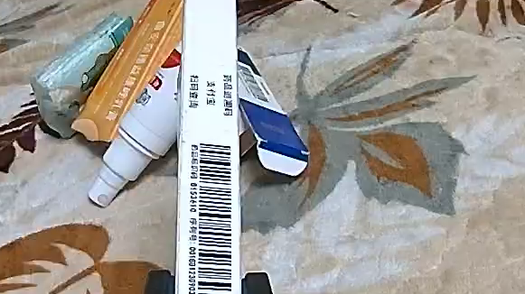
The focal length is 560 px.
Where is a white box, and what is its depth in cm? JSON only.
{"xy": [208, 187], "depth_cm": 12.0}
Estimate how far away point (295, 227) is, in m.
0.249
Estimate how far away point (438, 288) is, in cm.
20.0
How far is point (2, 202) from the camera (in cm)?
31.5
